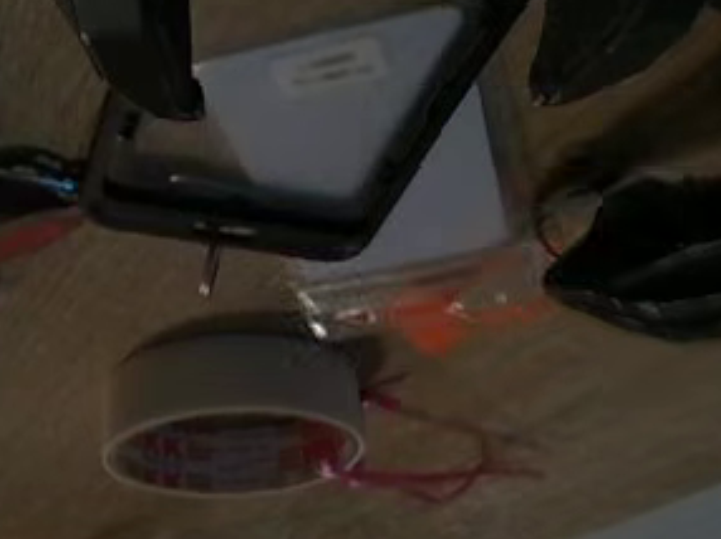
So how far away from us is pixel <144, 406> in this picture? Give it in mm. Looks like 323 millimetres.
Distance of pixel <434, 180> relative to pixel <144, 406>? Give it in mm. Around 133 millimetres.
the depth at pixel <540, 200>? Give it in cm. About 26.3 centimetres from the camera.
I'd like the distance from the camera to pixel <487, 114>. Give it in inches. Depth: 8.9 inches.
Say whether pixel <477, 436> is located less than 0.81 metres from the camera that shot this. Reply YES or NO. YES
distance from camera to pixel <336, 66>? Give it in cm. It's roughly 20.6 centimetres from the lens.
